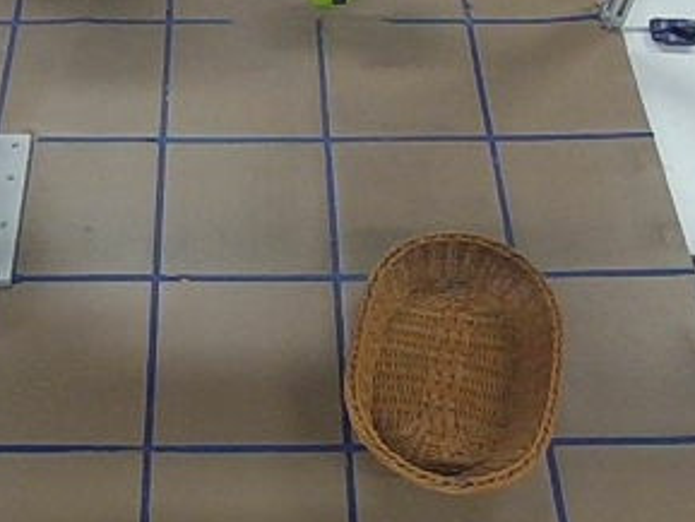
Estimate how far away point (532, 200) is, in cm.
124.4
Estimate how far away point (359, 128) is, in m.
1.310
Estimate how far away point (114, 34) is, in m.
1.401
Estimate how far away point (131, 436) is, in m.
1.071
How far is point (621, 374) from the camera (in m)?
1.108
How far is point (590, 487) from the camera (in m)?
1.035
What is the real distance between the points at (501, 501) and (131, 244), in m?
0.578
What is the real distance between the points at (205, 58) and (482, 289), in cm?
57.3
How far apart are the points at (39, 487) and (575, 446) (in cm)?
63.8
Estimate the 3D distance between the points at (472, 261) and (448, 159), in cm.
21.1
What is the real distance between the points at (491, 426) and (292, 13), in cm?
76.1
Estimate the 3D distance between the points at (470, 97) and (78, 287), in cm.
65.5
